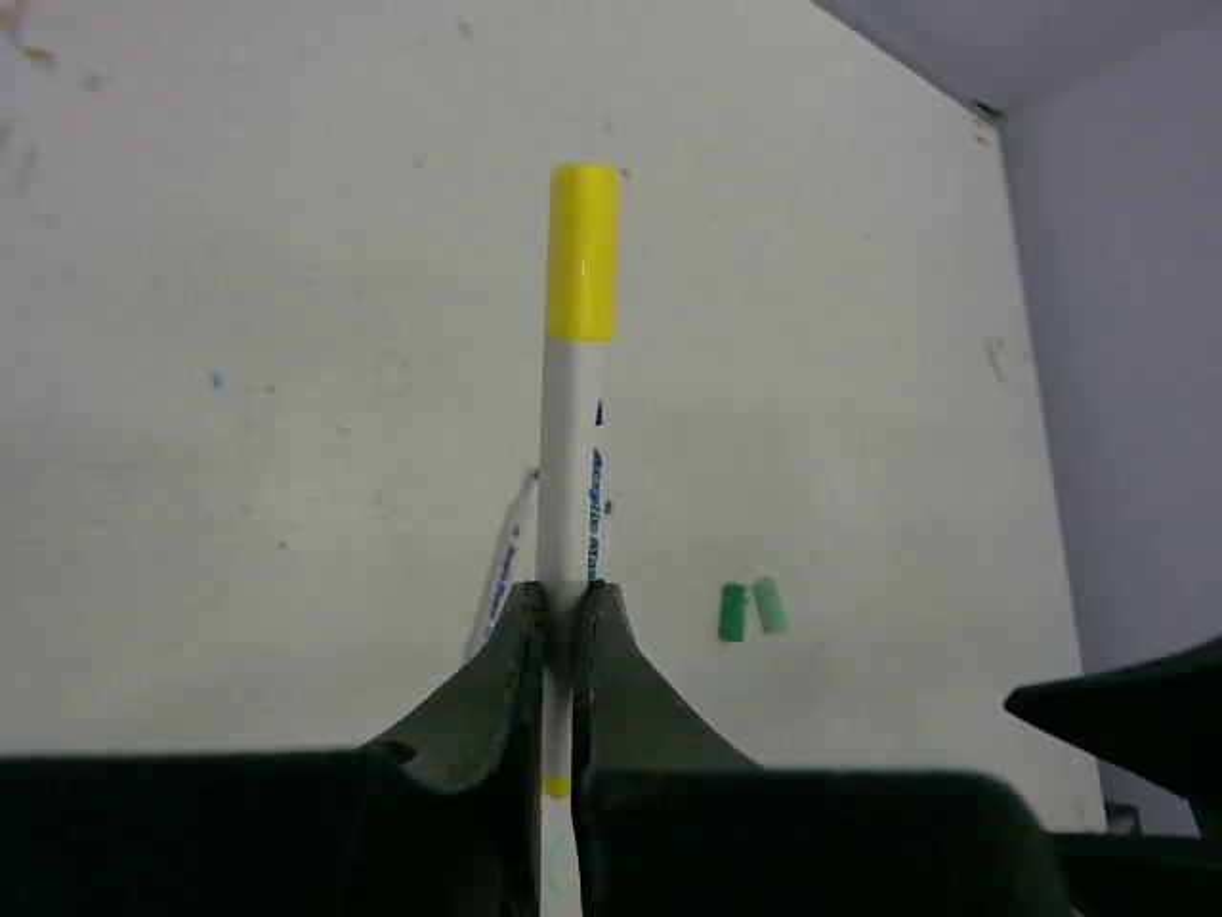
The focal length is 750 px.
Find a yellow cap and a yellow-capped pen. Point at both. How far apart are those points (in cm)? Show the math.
Yellow cap: at (583, 230), depth ≈ 12.8 cm
Yellow-capped pen: at (579, 316), depth ≈ 12.9 cm
Difference across the image ≈ 1.4 cm
Depth difference = 12.9 - 12.8 = 0.1 cm
Straight-line distance = sqrt(difference across the image^2 + depth difference^2) = sqrt(1.4^2 + 0.1^2) = 1.4 cm
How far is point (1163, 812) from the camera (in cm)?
69.8
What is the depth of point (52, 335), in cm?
23.8
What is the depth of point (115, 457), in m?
0.244
